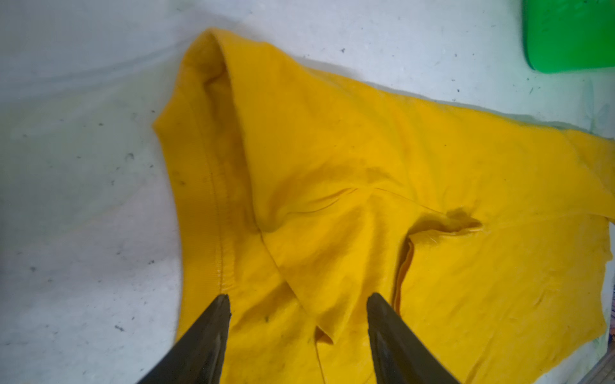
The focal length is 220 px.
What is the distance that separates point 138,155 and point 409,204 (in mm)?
175

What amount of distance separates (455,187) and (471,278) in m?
0.101

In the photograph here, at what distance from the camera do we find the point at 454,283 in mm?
209

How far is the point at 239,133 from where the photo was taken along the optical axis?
0.116 m

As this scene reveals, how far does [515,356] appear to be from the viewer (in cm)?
26.8

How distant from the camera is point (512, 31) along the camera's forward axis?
0.737ft

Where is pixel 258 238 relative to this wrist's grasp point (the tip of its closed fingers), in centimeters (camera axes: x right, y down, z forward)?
(-2.3, -2.2, 2.9)

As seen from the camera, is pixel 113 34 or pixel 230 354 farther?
pixel 230 354

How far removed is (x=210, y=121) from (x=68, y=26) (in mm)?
67

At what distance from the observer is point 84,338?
104 millimetres

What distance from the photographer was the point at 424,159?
168 millimetres

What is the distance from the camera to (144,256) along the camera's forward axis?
0.365 feet

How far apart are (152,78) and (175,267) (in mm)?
92

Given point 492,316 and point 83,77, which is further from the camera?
point 492,316

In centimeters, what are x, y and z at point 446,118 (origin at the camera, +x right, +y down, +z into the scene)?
(12.2, -5.1, 17.9)

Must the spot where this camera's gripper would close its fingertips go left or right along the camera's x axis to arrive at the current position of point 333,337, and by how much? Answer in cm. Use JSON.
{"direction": "right", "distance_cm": 2.3}

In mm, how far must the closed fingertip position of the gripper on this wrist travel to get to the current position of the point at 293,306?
44

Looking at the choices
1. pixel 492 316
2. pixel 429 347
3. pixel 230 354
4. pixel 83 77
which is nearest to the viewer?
pixel 83 77

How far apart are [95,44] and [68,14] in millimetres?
13

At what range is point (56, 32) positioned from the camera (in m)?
0.093

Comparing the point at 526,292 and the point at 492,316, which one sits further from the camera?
the point at 526,292

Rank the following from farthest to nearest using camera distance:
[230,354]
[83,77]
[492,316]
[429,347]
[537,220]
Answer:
[537,220], [492,316], [429,347], [230,354], [83,77]

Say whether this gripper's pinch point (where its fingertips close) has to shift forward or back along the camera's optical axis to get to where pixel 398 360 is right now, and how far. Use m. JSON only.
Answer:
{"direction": "back", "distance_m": 0.026}

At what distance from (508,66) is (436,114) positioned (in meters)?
0.136

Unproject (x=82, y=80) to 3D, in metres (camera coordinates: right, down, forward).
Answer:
(-0.098, -0.044, 0.098)

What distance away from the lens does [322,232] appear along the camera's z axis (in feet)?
0.445

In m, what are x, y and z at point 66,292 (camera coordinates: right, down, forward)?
(-0.108, 0.047, 0.100)
